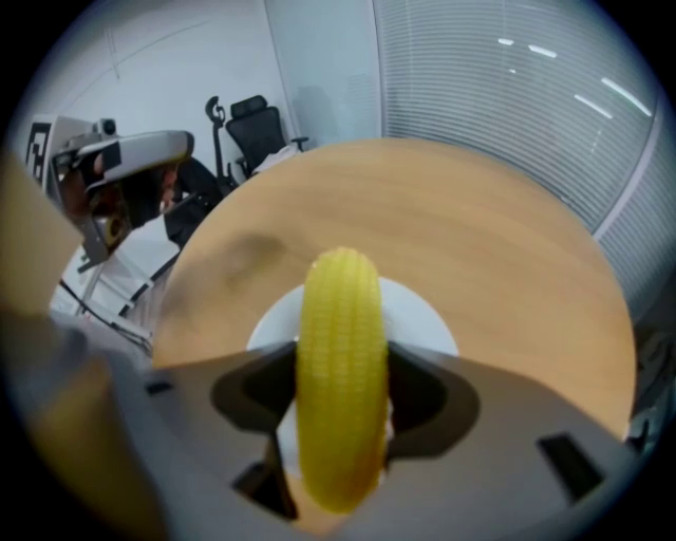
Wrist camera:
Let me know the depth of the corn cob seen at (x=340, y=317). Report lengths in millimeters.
~77 millimeters

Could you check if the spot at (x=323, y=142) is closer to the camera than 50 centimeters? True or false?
false

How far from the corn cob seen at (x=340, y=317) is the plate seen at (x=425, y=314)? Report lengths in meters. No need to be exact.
~0.07 meters

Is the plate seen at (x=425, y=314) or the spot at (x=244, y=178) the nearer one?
the plate seen at (x=425, y=314)

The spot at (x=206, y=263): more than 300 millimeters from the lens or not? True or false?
false

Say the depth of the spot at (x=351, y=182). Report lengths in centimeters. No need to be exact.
~28 centimeters

